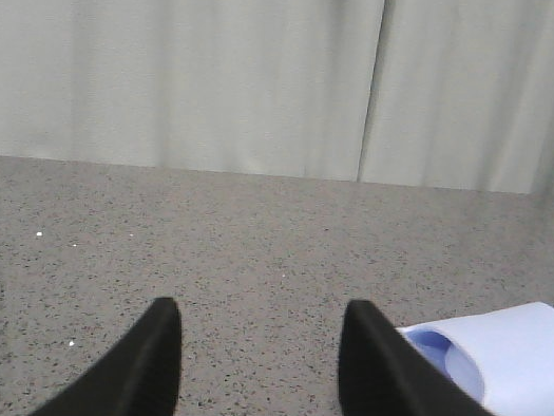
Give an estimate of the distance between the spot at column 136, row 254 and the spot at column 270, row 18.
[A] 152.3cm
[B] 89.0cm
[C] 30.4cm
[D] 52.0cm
[C] 30.4cm
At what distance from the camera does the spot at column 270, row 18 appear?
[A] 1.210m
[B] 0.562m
[B] 0.562m
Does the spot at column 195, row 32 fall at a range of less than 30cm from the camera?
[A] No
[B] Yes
[A] No
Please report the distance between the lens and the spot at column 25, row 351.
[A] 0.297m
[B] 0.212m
[A] 0.297m
